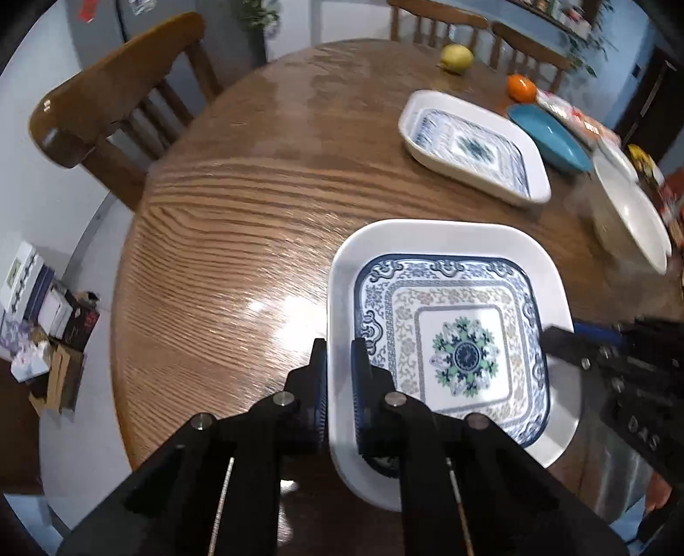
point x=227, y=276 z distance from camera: 15.2 centimeters
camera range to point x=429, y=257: 15.7 centimeters
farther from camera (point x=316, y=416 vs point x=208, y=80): point x=208, y=80
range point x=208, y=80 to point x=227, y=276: 47.4 centimeters
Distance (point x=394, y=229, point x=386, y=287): 3.4 centimeters
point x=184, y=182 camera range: 18.9 centimeters
